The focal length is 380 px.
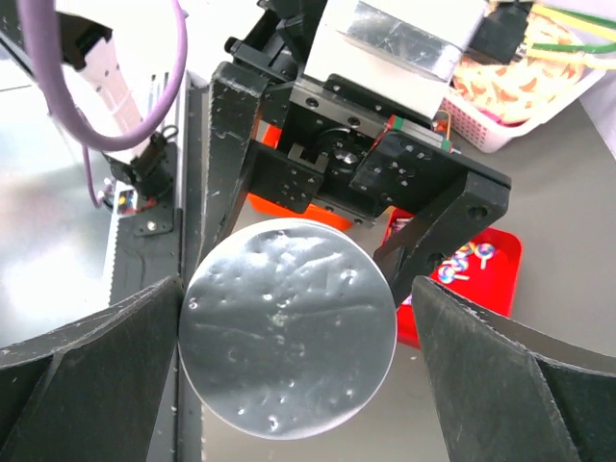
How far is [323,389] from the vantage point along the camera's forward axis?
14.3cm

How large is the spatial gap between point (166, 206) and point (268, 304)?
58.2cm

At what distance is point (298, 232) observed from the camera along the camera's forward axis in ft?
0.460

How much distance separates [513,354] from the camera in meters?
0.079

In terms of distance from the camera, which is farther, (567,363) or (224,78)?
(224,78)

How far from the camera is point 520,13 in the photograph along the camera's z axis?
10.6cm

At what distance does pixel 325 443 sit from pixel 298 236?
0.441m

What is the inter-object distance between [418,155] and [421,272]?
5.8 centimetres

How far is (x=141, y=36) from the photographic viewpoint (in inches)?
11.50

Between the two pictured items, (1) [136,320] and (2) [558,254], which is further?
(2) [558,254]

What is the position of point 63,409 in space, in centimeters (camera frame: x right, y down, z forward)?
(-4.8, 3.5, 7.4)

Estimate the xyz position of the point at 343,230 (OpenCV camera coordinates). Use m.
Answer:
(0.057, -0.006, 0.612)

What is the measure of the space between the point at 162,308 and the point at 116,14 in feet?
0.856

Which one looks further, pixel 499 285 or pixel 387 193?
pixel 499 285

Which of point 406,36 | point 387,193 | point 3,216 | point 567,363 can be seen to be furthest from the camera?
point 3,216

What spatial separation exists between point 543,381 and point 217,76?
5.44 inches

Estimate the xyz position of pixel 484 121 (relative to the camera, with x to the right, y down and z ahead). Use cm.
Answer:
(26.1, -16.6, 55.3)

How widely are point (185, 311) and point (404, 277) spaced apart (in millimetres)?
105

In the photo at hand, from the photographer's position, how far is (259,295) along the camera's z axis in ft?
0.458

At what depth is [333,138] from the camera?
19.0 cm

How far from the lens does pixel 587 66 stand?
54.0cm

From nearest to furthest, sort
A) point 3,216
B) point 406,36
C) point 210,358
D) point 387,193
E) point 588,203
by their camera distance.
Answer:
point 406,36
point 210,358
point 387,193
point 588,203
point 3,216

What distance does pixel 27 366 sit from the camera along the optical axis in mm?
65
